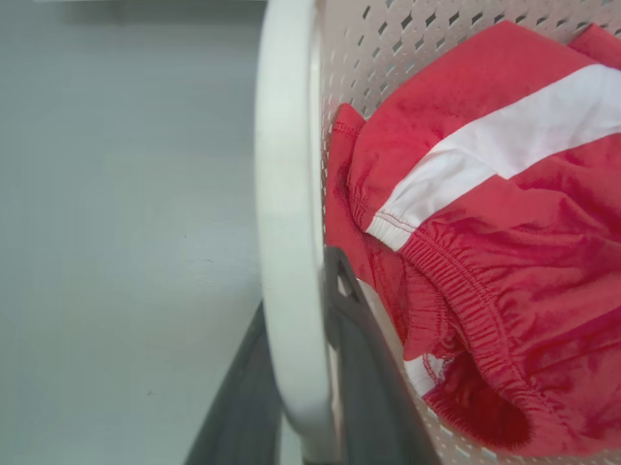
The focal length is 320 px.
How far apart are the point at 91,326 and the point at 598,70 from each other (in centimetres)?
32.6

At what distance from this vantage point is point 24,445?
7.76 inches

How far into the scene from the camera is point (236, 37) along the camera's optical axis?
244mm

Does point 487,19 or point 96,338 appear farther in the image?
point 96,338

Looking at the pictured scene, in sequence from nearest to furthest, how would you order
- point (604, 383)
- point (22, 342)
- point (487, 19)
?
point (604, 383) < point (487, 19) < point (22, 342)

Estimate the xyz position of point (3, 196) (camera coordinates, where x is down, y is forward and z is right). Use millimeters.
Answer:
(-26, 216, -217)

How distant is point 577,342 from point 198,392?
0.221m

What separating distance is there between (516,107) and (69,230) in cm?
28.3

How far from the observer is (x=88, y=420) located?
0.666 feet

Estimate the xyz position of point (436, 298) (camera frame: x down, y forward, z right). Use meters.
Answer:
(0.033, 0.155, 0.063)

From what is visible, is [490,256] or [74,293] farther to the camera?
[74,293]

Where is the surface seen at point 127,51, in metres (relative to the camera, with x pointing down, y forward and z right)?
(-0.135, 0.236, -0.136)

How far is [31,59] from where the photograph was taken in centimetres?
22.8

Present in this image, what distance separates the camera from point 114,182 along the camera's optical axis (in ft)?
0.737

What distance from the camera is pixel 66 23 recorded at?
0.233 m

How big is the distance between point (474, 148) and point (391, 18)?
0.074 meters

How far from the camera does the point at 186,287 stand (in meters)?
0.220

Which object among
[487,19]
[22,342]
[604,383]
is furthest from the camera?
[22,342]

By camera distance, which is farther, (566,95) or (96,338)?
(96,338)

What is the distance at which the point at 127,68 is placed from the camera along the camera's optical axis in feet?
0.770

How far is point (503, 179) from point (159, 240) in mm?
214

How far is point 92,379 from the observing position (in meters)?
0.207

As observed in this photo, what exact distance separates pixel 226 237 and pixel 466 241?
0.507 feet
